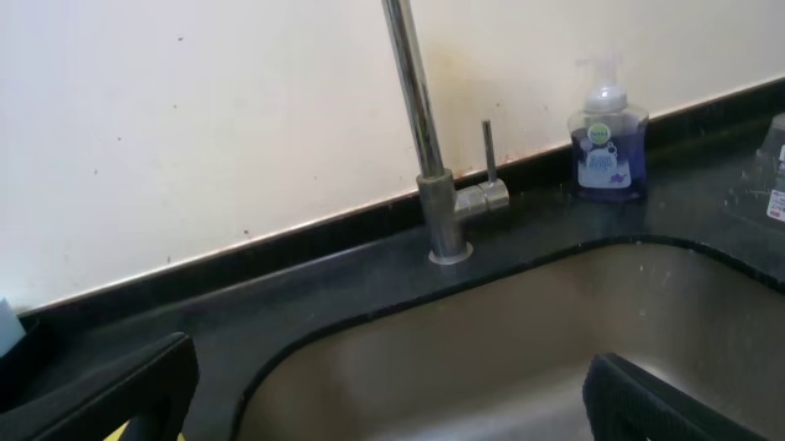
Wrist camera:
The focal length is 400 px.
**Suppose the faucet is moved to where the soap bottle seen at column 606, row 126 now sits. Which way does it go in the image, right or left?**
Right.

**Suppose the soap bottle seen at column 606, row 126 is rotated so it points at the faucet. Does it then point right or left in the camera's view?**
Left.

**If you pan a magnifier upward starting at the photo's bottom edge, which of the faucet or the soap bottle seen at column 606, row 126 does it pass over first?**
The faucet.

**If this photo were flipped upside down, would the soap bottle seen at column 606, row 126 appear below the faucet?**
Yes.

